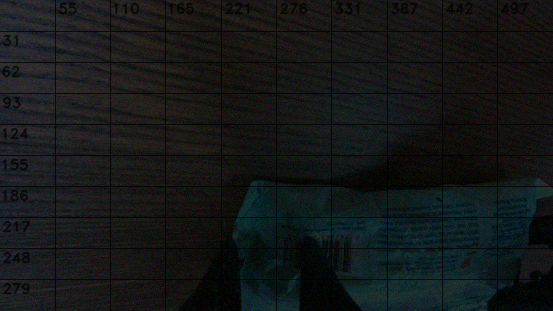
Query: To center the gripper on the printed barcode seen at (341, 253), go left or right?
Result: right
